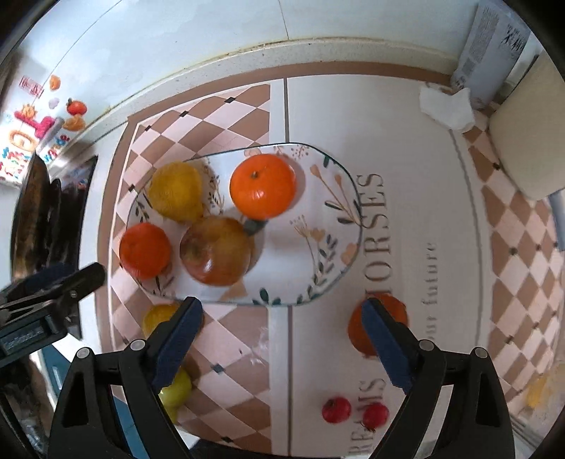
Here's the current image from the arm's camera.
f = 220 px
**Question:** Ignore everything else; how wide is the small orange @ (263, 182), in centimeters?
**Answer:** Around 5.8 centimeters across.

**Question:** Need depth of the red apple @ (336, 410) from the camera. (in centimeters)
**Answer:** 15.9 centimeters.

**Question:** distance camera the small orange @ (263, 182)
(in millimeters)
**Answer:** Roughly 174 millimeters.

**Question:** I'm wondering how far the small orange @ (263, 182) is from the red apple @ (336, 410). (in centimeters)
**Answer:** Somewhere around 22.4 centimeters.

